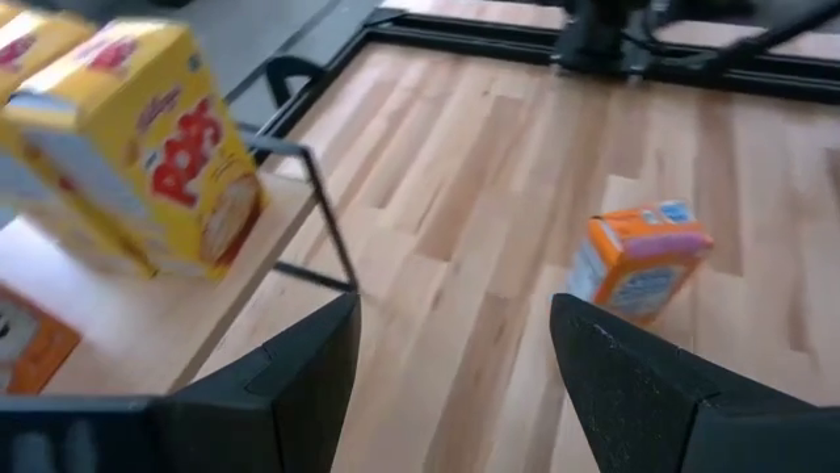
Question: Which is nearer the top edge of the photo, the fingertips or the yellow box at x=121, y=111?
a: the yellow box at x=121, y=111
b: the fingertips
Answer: a

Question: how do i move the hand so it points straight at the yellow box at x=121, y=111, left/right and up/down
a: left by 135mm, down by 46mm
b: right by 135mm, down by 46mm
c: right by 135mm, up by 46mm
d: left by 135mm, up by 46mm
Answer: d

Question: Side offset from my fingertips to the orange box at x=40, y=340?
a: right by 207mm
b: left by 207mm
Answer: b

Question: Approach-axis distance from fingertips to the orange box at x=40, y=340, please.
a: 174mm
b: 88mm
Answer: b

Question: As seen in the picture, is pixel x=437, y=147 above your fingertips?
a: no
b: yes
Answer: b

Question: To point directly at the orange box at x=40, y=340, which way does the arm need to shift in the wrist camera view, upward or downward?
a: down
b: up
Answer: a

